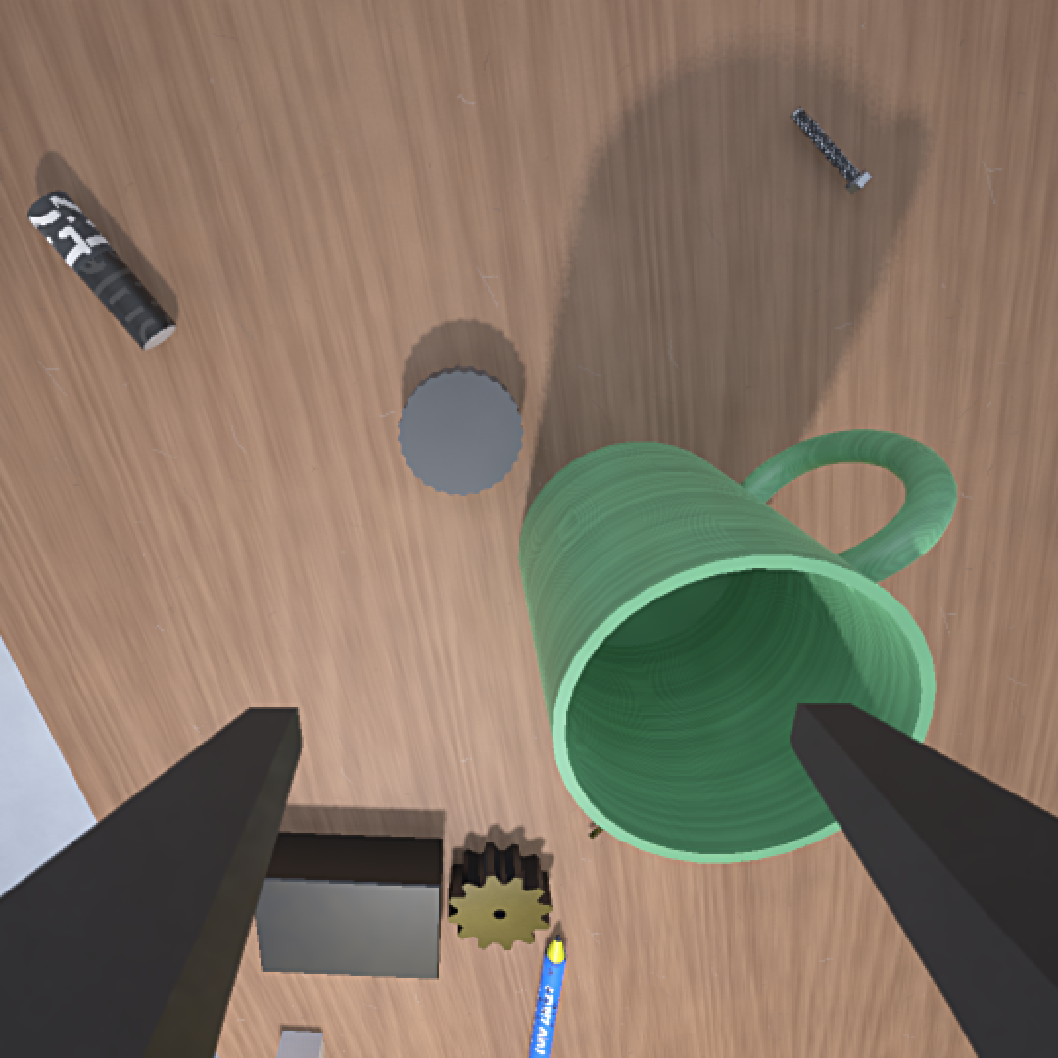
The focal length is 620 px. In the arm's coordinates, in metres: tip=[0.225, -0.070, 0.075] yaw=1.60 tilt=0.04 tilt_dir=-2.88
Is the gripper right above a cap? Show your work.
Cap: pixel (461, 432)
Spot straight below the gripper: (496, 450)
Gap right in the image ≈ -0.012 m
Gap up in the image ≈ 0.006 m
Image right, in the arm's axes = (cos(yaw), sin(yaw)) = (cos(1.60), sin(1.60)) = (-0.029, 1.000)
Image up, in the arm's axes = (-sin(yaw), cos(yaw)) = (-1.000, -0.029)
Move = gap right * image right + gap up * image up = -0.012 * (-0.029, 1.000) + 0.006 * (-1.000, -0.029) = (-0.006, -0.012) m
Target = tip + move = (0.225, -0.070) + (-0.006, -0.012) = (0.219, -0.082) m
Distance to move = sqrt((-0.006)^2 + (-0.012)^2) = 0.013 m
Lined up (within 0.02 m)? 0.013 < 0.02, so yes
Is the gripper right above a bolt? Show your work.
Bolt: pixel (831, 151)
Spot straight below the gripper: (496, 450)
Gap right in the image ≈ 0.102 m
Gap up in the image ≈ 0.089 m
Image right, in the arm's axes = (cos(yaw), sin(yaw)) = (cos(1.60), sin(1.60)) = (-0.029, 1.000)
Image up, in the arm's axes = (-sin(yaw), cos(yaw)) = (-1.000, -0.029)
Move = gap right * image right + gap up * image up = 0.102 * (-0.029, 1.000) + 0.089 * (-1.000, -0.029) = (-0.092, 0.099) m
Target = tip + move = (0.225, -0.070) + (-0.092, 0.099) = (0.133, 0.029) m
Distance to move = sqrt((-0.092)^2 + 0.099^2) = 0.135 m
Lined up (within 0.02 m)? 0.135 >= 0.02, so no
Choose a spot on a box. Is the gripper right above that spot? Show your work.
Box: pixel (351, 906)
Spot straight below the gripper: (496, 450)
Gap right in the image ≈ -0.064 m
Gap up in the image ≈ -0.206 m
Image right, in the arm's axes = (cos(yaw), sin(yaw)) = (cos(1.60), sin(1.60)) = (-0.029, 1.000)
Image up, in the arm's axes = (-sin(yaw), cos(yaw)) = (-1.000, -0.029)
Move = gap right * image right + gap up * image up = -0.064 * (-0.029, 1.000) + (-0.206) * (-1.000, -0.029) = (0.208, -0.058) m
Target = tip + move = (0.225, -0.070) + (0.208, -0.058) = (0.433, -0.128) m
Distance to move = sqrt(0.208^2 + (-0.058)^2) = 0.216 m
Lined up (within 0.02 m)? 0.216 >= 0.02, so no
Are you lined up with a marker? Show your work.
Marker: pixel (547, 1000)
Spot straight below the gripper: (496, 450)
Gap right in the image ≈ 0.028 m
Gap up in the image ≈ -0.294 m
Image right, in the arm's axes = (cos(yaw), sin(yaw)) = (cos(1.60), sin(1.60)) = (-0.029, 1.000)
Image up, in the arm's axes = (-sin(yaw), cos(yaw)) = (-1.000, -0.029)
Move = gap right * image right + gap up * image up = 0.028 * (-0.029, 1.000) + (-0.294) * (-1.000, -0.029) = (0.293, 0.037) m
Target = tip + move = (0.225, -0.070) + (0.293, 0.037) = (0.518, -0.033) m
Distance to move = sqrt(0.293^2 + 0.037^2) = 0.295 m
Lined up (within 0.02 m)? 0.295 >= 0.02, so no
